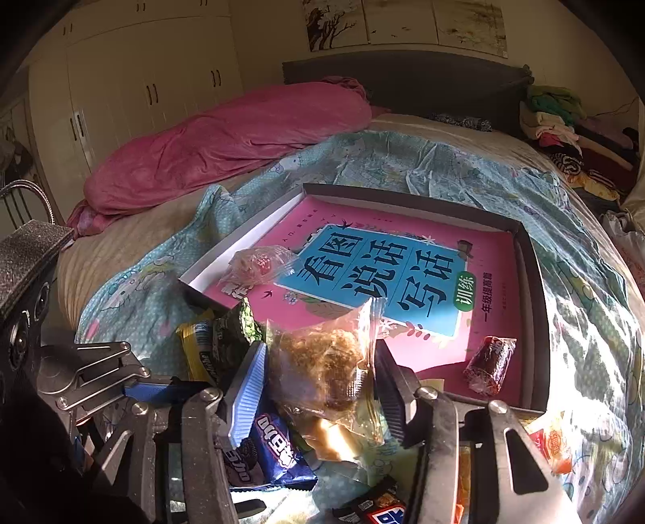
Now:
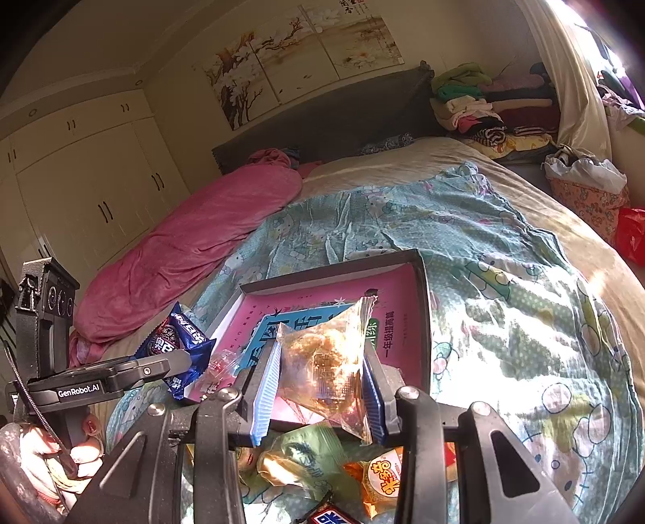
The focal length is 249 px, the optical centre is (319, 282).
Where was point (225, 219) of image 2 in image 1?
[288, 122]
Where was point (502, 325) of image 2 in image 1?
[584, 335]
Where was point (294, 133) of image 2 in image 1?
[374, 75]
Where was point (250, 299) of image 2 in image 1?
[310, 202]
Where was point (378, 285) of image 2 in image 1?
[473, 240]
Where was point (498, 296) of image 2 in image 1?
[582, 307]
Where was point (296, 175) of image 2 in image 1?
[369, 109]
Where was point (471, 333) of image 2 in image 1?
[561, 331]
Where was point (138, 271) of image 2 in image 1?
[175, 147]
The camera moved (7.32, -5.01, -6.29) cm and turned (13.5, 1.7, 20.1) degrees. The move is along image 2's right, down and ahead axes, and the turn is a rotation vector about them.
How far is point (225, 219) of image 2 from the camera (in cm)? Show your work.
In image 1: (288, 122)
Lens distortion: too large to triangulate
Depth by eye ~ 81.7 cm
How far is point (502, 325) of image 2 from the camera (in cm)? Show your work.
In image 1: (584, 335)
Lens distortion: too large to triangulate
Depth by eye ~ 18.5 cm
